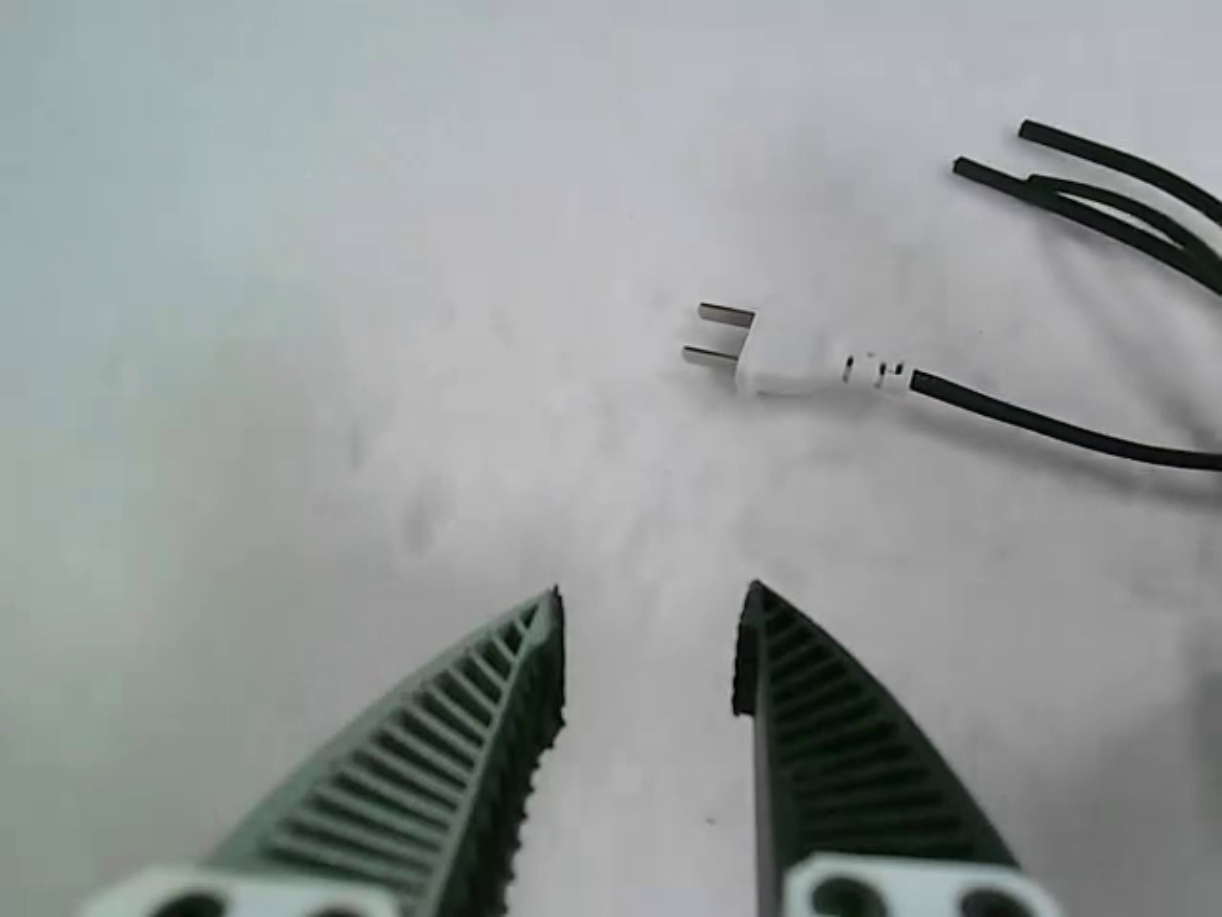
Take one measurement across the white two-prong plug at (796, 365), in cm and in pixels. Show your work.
Actual span ≈ 1.4 cm
Endpoints: (788, 394), (808, 330)
Span in pixels = √((808 - 788)² + (394 - 330)²) = 67 px
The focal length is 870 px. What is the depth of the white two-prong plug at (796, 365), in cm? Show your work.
Depth = focal length × actual span / span in pixels = 870 × 1.4 / 67 = 18.2 cm
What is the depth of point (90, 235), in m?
0.217
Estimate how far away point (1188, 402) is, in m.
0.178
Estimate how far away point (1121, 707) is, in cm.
16.0
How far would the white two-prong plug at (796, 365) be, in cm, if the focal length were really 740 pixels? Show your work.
Depth = focal length × actual span / span in pixels = 740 × 1.4 / 67 = 15.5 cm
